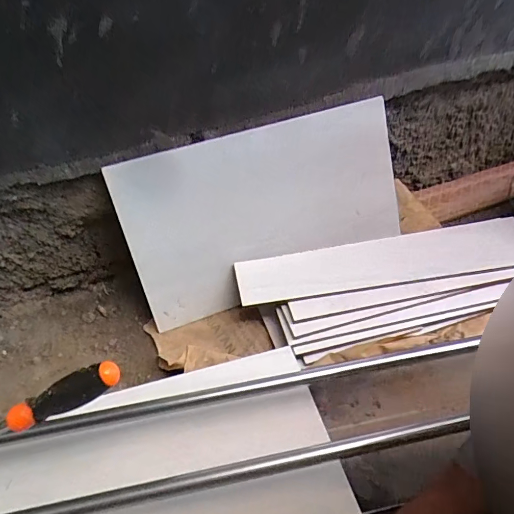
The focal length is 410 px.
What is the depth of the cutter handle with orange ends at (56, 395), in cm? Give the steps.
Opposite edges: (0, 431), (119, 367)
Physical span ≈ 12.1 cm
Span in the image = √((119 - 0)² + (431 - 367)²) = 135 px
Depth = focal length · physical span / span in the image = 410 · 12.1 / 135 = 36.7 cm
